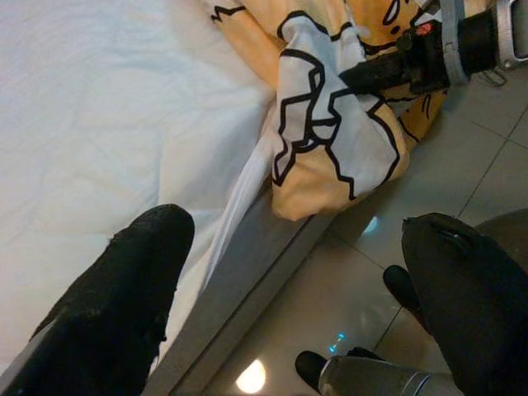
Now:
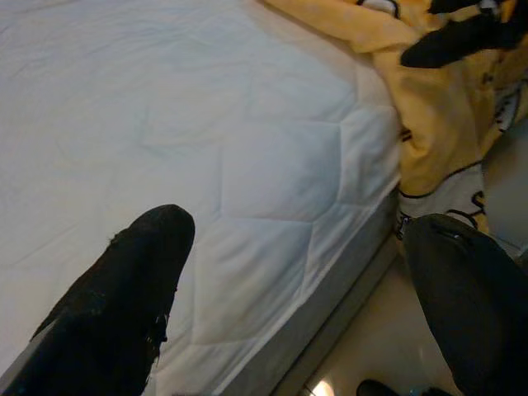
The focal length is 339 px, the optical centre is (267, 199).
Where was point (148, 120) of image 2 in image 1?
out of view
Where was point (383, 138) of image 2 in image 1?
hidden
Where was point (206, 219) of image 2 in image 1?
out of view
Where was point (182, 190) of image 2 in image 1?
out of view
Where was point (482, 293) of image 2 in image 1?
on the gripper
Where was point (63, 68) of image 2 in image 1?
out of view
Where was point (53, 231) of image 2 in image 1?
out of view
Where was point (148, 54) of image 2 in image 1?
out of view
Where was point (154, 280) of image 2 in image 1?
on the gripper
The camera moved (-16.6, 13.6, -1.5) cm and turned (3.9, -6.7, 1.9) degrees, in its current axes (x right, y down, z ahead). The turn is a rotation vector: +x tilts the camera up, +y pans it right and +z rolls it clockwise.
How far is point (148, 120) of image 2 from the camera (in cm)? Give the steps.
Same point in image 1: out of view, so can't triangulate
Depth by eye ≈ 36.2 cm
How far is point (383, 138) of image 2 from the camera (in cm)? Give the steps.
Same point in image 1: hidden, so can't triangulate
Depth by eye ≈ 34.4 cm
